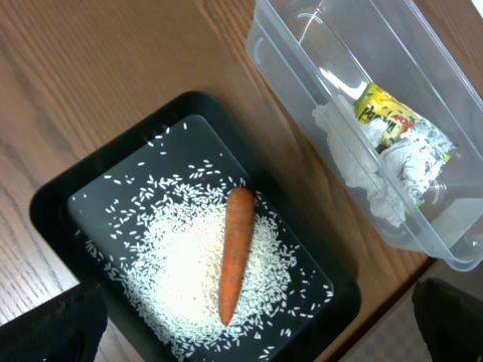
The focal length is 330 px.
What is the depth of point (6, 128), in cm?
29.9
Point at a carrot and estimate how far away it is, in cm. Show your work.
Position in the image: (240, 202)
Edges: (230, 319), (242, 188)
Size in pixels = sqrt((242 - 230)^2 + (319 - 188)^2) = 132 px
Actual size: about 12.6 cm
Depth = focal length * actual size / size in pixels = 330 * 12.6 / 132 = 31.5 cm
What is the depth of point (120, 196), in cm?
31.2
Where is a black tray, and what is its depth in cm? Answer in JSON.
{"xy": [61, 210], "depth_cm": 29.9}
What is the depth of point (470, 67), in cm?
43.9
